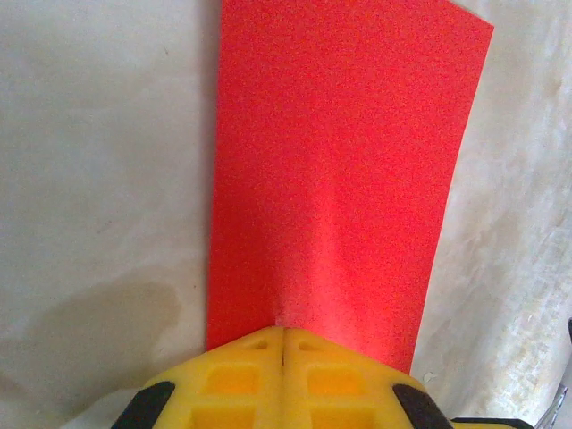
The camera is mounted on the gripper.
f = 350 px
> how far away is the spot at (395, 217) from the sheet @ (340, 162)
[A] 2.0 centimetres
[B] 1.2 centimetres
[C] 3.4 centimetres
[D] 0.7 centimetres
C
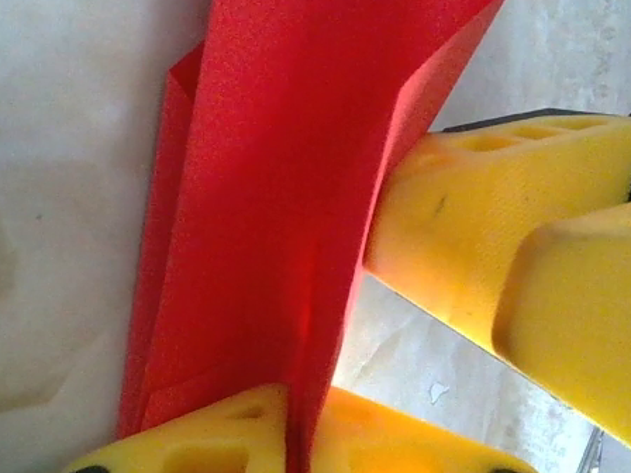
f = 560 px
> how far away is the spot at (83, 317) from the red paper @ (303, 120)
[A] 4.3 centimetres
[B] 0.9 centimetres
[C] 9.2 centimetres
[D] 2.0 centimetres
A
